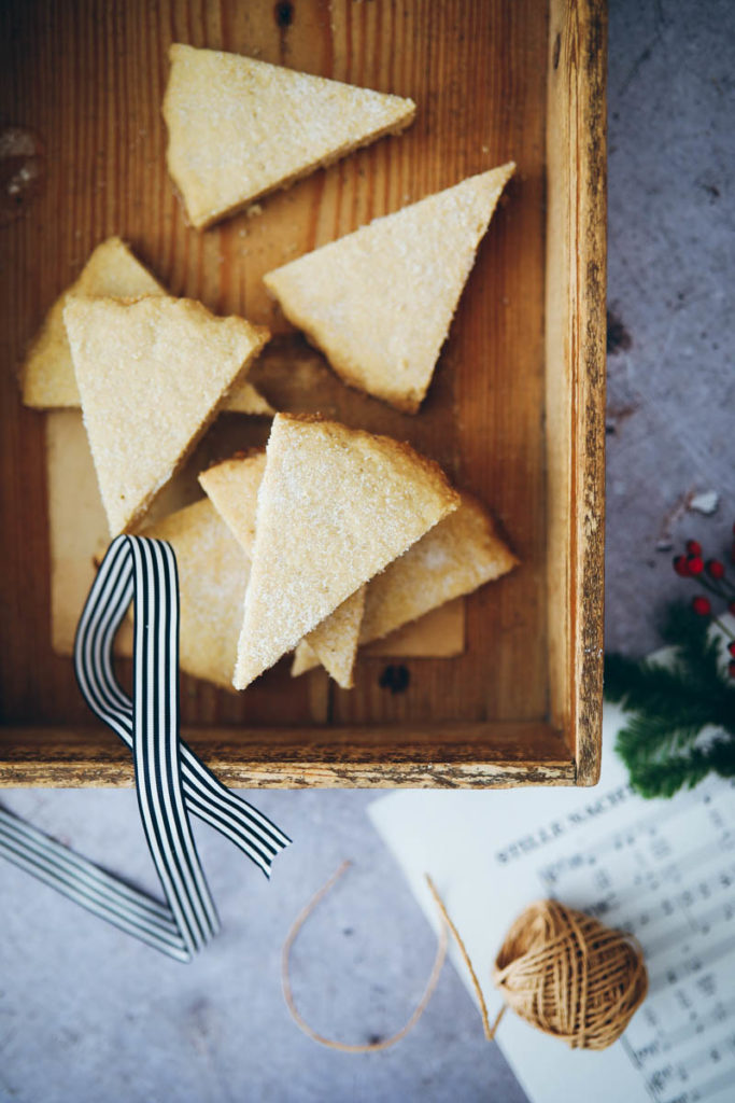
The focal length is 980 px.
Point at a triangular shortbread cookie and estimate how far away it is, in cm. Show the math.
Location: (328, 529)
Edge pixels: (234, 681), (387, 438)
Size in pixels = sqrt((387 - 234)^2 + (681 - 438)^2) = 287 px
Real size ≈ 10.0 cm
Depth = focal length * real size / size in pixels = 980 * 10.0 / 287 = 34.1 cm
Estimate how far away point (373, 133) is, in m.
0.367
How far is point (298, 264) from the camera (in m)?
0.372
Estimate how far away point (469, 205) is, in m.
0.366
